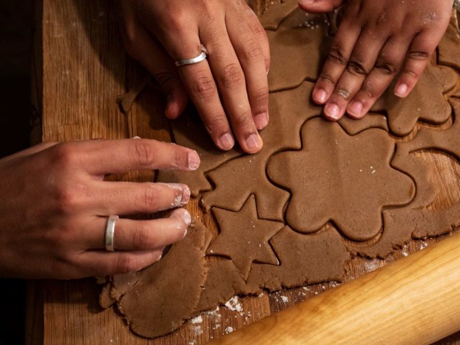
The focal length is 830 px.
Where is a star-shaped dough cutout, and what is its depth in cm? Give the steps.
Location: (244, 237)
Edges: (220, 208), (262, 263)
Apparent size = √((262 − 220)² + (263 − 208)²) = 69 px
Real size ≈ 4.1 cm
Distance from the camera = focal length × real size ÷ apparent size = 830 × 4.1 ÷ 69 = 49.3 cm
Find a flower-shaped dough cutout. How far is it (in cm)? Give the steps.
Location: (340, 180)
Edges: (267, 170), (413, 190)
Apparent size = √((413 − 267)² + (190 − 170)²) = 147 px
Real size ≈ 9.1 cm
Distance from the camera = focal length × real size ÷ apparent size = 830 × 9.1 ÷ 147 = 51.4 cm
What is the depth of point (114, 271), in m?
0.467
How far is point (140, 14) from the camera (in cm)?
51.1
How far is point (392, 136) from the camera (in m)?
0.534
